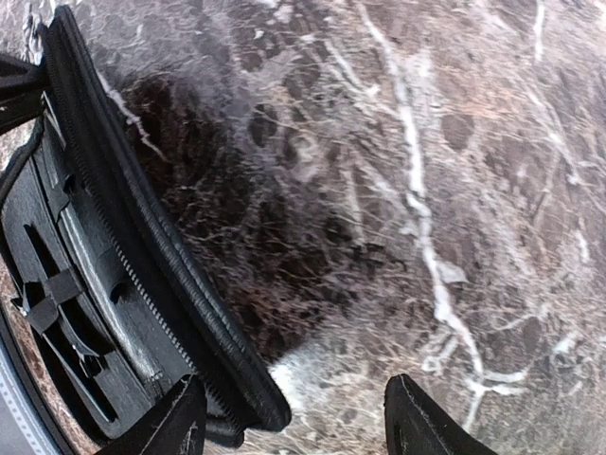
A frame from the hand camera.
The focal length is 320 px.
Query: How far away from the viewer does pixel (563,346) sit? Answer in millimeters.
Result: 111 millimetres
Query: How far away from the viewer does pixel (523,125) sit? Answer in millimeters.
Result: 111 millimetres
Query: How far away from the viewer does pixel (246,376) sit? Answer in millimeters.
Result: 93 millimetres
Query: How far away from the viewer does pixel (73,324) sit? Answer in millimeters.
Result: 136 millimetres
Query: How far away from the viewer does pixel (81,133) sit? Answer in millimeters.
Result: 95 millimetres
Query: How far away from the viewer does pixel (497,359) sit? Answer in millimeters.
Result: 121 millimetres
Query: From pixel (81,133), how far is pixel (563,346)? Answer in millimeters.
Result: 224 millimetres
Query: What distance is there between pixel (523,125) and pixel (73,324)? Answer in millimeters.
Result: 234 millimetres
